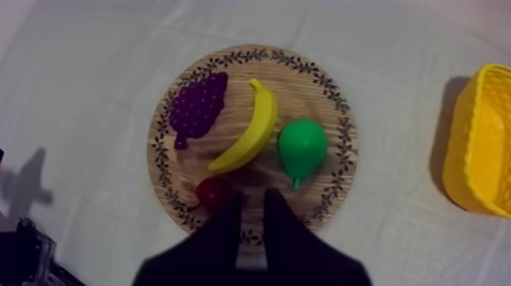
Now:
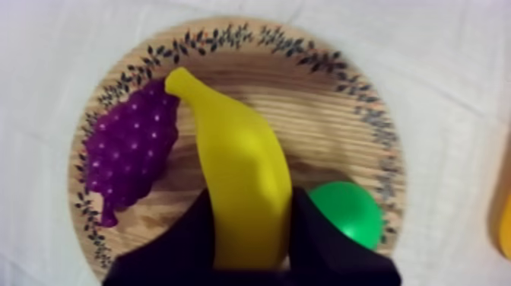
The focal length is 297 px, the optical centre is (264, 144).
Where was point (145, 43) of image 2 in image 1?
[208, 56]
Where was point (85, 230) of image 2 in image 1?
[155, 161]
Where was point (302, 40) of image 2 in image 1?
[293, 57]
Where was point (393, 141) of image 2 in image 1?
[347, 109]
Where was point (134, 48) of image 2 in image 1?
[201, 58]
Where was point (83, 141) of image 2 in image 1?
[164, 107]
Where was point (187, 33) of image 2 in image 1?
[232, 52]
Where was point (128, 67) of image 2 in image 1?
[198, 68]
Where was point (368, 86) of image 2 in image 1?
[330, 80]
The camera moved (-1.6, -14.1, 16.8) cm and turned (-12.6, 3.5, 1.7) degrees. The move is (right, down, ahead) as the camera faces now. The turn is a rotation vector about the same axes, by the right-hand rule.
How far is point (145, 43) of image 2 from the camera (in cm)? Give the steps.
In image 1: (208, 56)
Lens distortion: too large to triangulate
Depth: about 23.1 cm
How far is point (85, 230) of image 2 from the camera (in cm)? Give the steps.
In image 1: (155, 161)
Lens distortion: too large to triangulate
Depth: about 23.5 cm
